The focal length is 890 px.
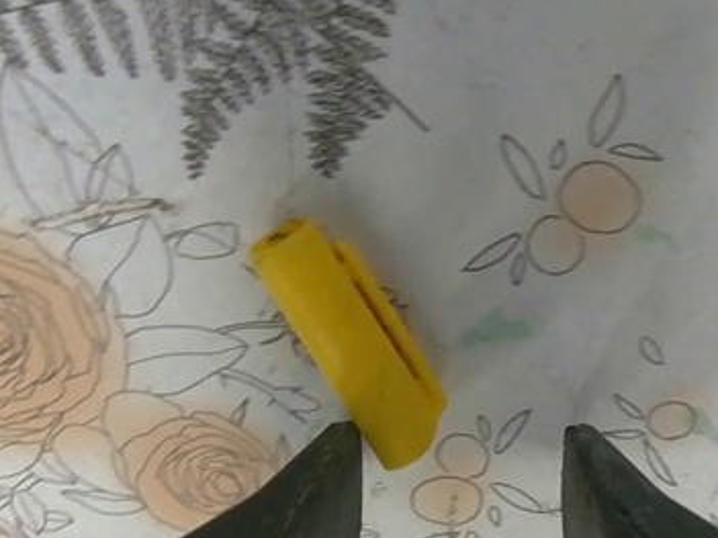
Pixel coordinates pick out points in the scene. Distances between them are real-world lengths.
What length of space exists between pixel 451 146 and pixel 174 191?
0.136 feet

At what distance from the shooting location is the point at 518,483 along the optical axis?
0.504ft

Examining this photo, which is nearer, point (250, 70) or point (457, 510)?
point (250, 70)

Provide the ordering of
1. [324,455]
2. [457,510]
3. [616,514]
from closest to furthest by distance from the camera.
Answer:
[616,514]
[324,455]
[457,510]

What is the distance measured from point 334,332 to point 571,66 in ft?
0.170

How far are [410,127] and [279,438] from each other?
2.30 inches

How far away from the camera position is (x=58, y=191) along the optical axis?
138 mm

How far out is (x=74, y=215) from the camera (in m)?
0.139

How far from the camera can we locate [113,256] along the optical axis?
0.465 ft

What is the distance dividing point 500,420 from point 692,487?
39 millimetres

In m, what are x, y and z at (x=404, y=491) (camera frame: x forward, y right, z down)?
(0.156, 0.008, 0.040)

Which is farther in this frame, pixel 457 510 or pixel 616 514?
pixel 457 510

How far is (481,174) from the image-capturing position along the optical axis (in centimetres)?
13.2

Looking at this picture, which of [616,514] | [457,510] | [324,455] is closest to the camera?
[616,514]

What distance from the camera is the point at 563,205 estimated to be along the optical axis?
13.3cm

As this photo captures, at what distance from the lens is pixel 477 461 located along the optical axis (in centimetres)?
15.3

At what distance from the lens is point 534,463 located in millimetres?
152

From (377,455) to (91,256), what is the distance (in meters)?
0.055

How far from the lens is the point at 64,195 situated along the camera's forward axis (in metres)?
0.138

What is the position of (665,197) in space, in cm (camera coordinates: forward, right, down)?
(13.1, 4.7, -1.1)

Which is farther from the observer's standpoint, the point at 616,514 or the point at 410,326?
the point at 410,326

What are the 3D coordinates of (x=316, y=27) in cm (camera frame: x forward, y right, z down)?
(12.6, -0.5, -3.3)

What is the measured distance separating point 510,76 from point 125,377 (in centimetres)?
7.9
